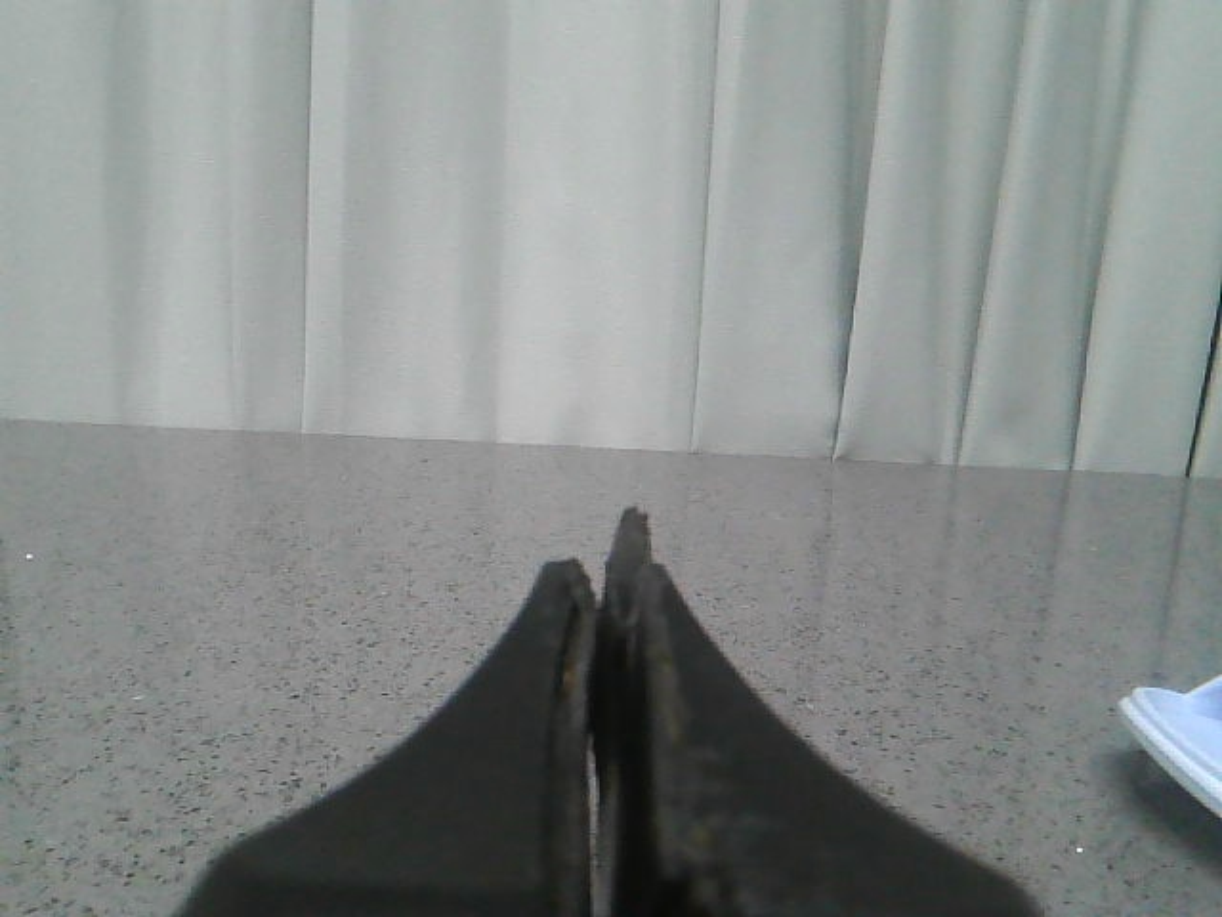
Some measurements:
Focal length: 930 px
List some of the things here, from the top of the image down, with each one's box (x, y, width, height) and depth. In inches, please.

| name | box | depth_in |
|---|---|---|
| white curtain | [0, 0, 1222, 476] | 28.9 |
| light blue plate | [1119, 676, 103, 140] | 11.9 |

